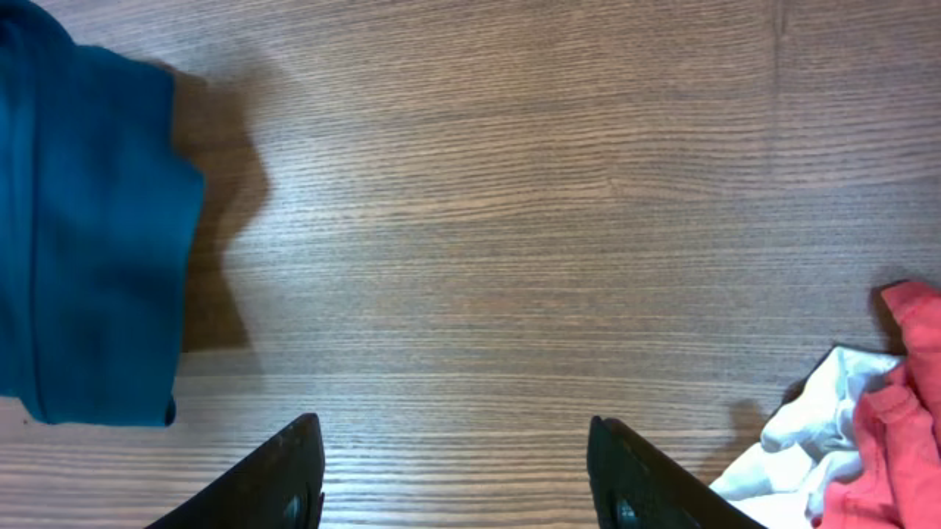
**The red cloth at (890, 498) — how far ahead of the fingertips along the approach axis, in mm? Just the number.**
87

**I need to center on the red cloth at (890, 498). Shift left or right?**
right

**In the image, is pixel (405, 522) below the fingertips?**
yes

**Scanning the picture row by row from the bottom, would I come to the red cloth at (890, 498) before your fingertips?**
yes

